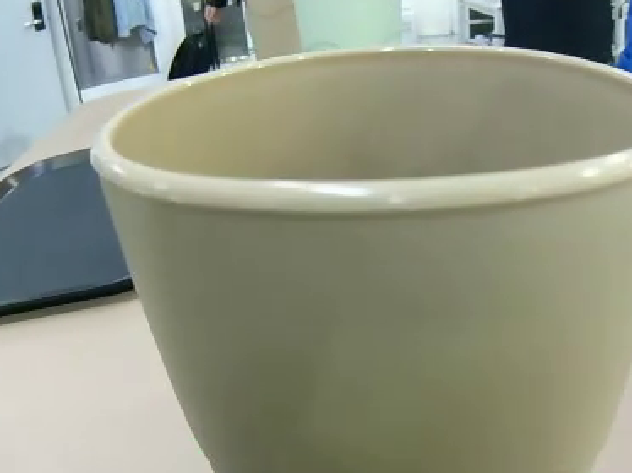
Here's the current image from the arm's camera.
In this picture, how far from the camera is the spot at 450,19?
Estimated at 410.8 centimeters.
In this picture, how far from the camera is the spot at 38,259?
Estimated at 44.8 centimeters.
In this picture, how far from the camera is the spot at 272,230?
Estimated at 5.2 centimeters.
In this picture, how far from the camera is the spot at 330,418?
Estimated at 6.2 centimeters.
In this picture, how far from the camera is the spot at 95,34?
Estimated at 365.1 centimeters.
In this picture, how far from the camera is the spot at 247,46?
Estimated at 396.5 centimeters.
